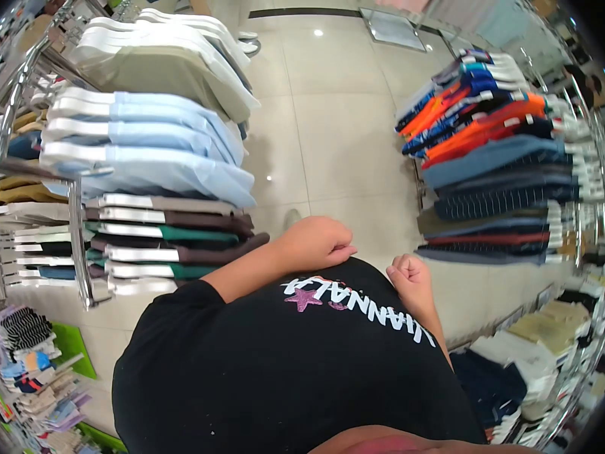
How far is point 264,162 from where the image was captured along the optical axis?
1.55 m

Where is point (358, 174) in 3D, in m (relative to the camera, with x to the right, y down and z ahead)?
(0.382, -0.356, 1.542)

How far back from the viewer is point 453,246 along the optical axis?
0.90 meters

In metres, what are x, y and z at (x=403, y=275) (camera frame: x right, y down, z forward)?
(0.171, 0.081, 0.362)

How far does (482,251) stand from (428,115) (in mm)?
746

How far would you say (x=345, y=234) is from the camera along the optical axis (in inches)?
14.58

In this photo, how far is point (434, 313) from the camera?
0.36 m

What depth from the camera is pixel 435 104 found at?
91.5cm

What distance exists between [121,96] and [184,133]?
139 millimetres

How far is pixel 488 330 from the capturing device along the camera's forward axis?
1810 mm

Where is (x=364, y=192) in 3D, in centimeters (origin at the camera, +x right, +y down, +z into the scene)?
(43.4, -23.8, 156.7)

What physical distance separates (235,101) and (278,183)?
3.397ft

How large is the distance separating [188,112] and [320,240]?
307 millimetres

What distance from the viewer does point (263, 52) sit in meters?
1.62

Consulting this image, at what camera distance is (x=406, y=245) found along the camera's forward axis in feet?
5.10

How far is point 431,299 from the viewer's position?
1.171ft
